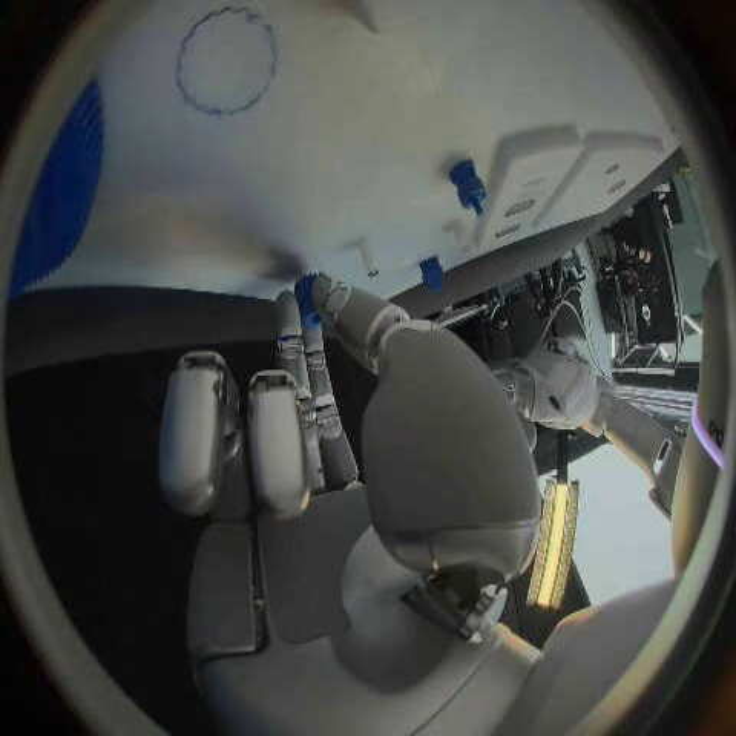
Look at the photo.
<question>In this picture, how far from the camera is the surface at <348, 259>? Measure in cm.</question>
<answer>13.8 centimeters.</answer>
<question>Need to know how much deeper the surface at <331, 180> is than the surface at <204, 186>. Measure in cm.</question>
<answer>2.4 centimeters.</answer>
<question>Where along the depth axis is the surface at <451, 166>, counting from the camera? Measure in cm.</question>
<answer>7.7 centimeters.</answer>
